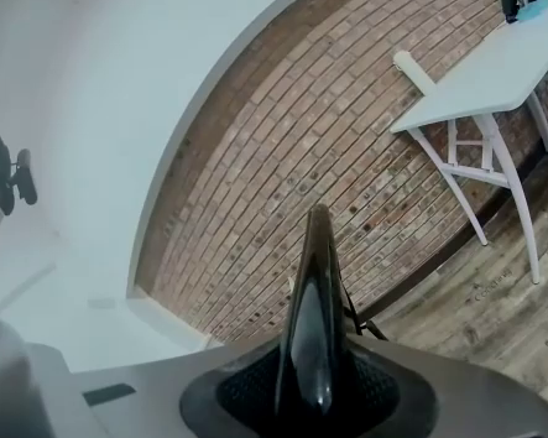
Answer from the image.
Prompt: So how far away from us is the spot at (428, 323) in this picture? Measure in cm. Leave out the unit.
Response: 58.5

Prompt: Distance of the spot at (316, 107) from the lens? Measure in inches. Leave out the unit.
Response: 27.0

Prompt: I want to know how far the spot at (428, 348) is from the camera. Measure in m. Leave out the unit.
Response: 0.506

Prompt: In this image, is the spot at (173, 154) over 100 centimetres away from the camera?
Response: No.

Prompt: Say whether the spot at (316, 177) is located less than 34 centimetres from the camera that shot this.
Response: No.

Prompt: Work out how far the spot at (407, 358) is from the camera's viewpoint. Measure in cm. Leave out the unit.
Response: 5.3

